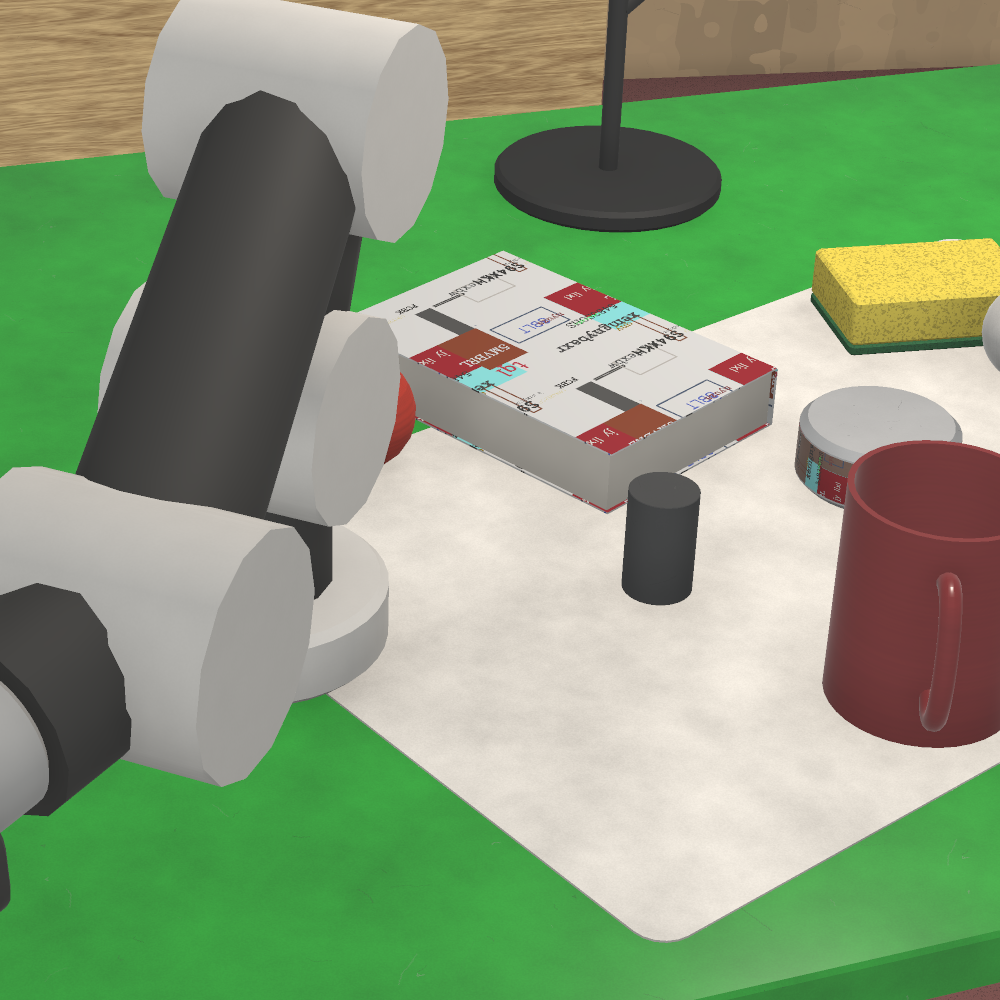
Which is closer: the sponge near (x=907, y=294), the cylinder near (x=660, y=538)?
Comparing how far the sponge near (x=907, y=294) and the cylinder near (x=660, y=538) are from the camera, the nearer is the cylinder.

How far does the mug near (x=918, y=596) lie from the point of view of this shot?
The mug near (x=918, y=596) appears at a camera distance of 1.07 metres.

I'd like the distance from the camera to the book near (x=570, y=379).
The estimated depth of the book near (x=570, y=379) from the camera is 1.32 metres.

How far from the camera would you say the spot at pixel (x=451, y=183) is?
Measured from the camera, the spot at pixel (x=451, y=183) is 1.63 metres away.

